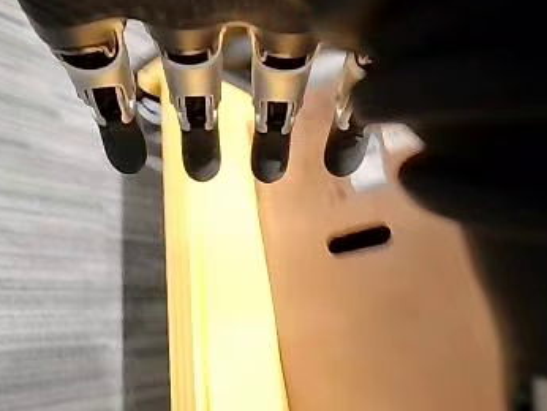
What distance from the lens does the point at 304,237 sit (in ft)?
1.980

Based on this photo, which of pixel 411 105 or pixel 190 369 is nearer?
pixel 411 105

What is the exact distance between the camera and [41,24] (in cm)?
8.8

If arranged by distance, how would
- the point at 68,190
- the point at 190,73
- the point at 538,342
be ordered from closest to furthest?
the point at 538,342
the point at 190,73
the point at 68,190

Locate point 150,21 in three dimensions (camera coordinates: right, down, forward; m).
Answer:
(-0.021, -0.032, 0.085)

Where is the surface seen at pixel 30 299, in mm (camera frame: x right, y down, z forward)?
(-304, 118, 568)

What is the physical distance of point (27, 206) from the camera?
0.595 meters

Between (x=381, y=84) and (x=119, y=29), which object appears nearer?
(x=381, y=84)

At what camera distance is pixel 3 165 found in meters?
0.585

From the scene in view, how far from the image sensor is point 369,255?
552 millimetres

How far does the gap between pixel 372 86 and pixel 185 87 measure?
8.3 cm

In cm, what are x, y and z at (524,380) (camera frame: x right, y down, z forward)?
(3.2, 2.3, 6.3)

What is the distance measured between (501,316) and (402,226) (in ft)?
1.577

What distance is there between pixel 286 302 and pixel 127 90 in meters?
0.506

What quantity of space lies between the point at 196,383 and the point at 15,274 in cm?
26.3

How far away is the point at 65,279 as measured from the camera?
0.610 m

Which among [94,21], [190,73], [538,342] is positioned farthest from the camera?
[190,73]

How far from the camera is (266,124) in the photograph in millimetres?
155

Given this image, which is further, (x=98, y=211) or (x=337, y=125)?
(x=98, y=211)

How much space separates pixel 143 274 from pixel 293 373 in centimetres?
27.4

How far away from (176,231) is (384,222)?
0.245m

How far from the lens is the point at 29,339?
554mm

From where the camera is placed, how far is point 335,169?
6.46 inches
